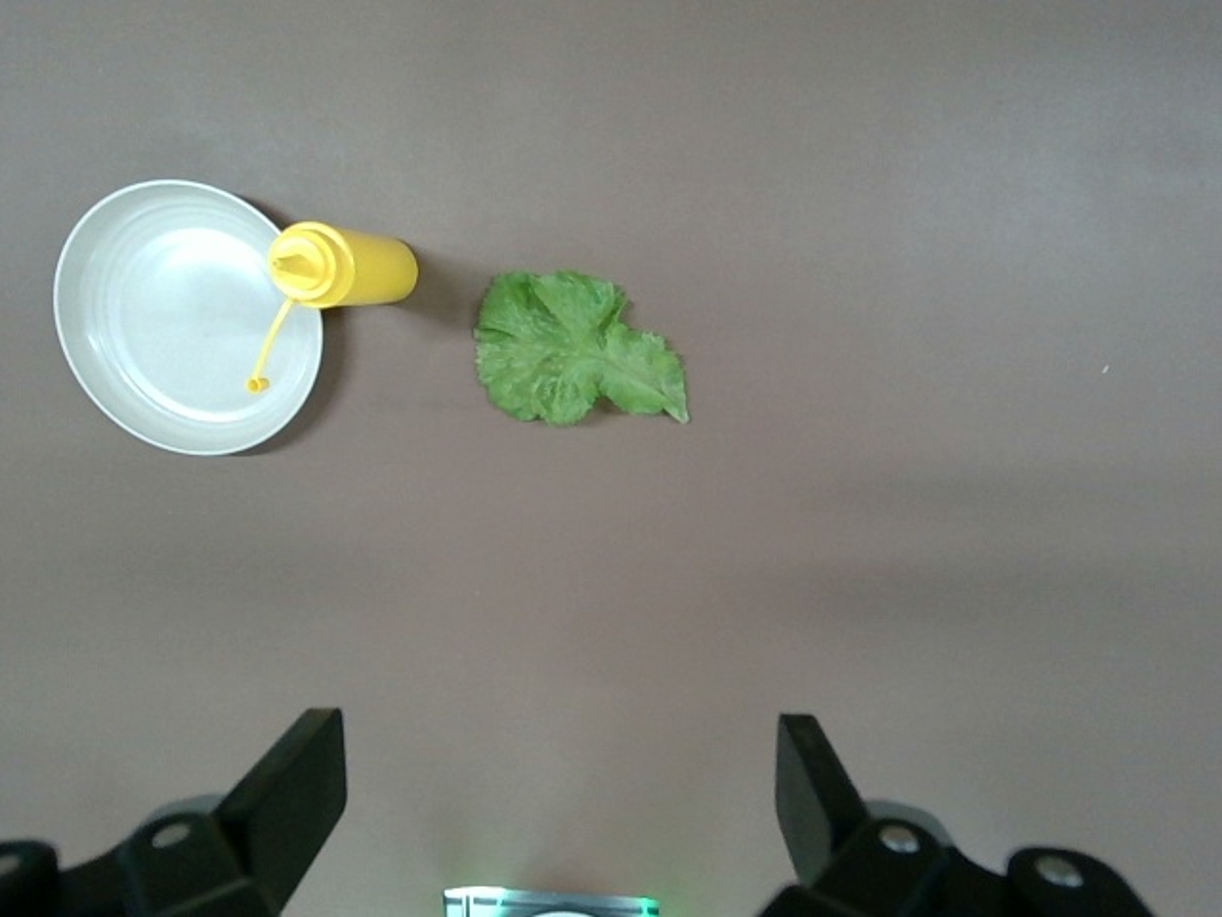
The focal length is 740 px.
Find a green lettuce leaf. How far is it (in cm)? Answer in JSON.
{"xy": [558, 348], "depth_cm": 54.7}
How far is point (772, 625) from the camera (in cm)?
60.1
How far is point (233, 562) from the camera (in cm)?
60.6
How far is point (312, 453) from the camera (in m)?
0.58
